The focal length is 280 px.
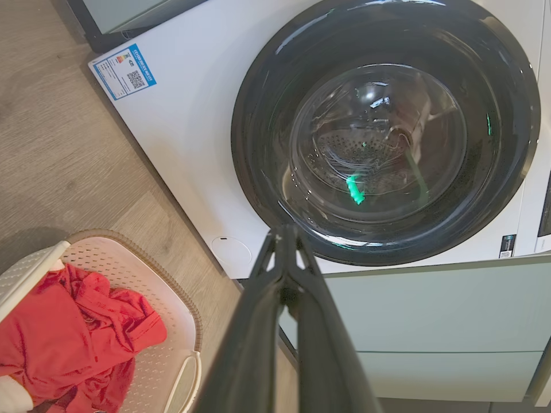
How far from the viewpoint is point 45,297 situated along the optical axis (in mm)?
376

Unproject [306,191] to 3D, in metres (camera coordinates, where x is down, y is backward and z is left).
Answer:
(-0.029, -0.558, -0.062)

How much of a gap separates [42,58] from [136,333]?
491 mm

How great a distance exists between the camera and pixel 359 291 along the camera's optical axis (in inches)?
29.86

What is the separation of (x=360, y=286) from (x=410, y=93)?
50.7 centimetres

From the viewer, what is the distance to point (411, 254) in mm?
556

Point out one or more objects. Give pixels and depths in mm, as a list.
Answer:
- basket (179, 304): 493 mm

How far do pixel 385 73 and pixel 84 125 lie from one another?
0.54 m

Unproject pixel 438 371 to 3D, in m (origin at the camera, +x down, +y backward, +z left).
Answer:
(0.573, -0.935, -0.565)

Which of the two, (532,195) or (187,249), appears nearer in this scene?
(532,195)

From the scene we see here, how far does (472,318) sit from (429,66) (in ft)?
2.25

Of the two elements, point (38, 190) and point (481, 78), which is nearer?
point (481, 78)

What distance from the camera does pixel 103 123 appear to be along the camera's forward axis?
0.57 m

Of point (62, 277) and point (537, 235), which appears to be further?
point (537, 235)

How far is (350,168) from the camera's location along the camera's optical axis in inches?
20.89

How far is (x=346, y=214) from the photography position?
0.57 meters

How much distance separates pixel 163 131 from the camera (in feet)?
1.85

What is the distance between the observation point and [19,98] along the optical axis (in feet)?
1.44
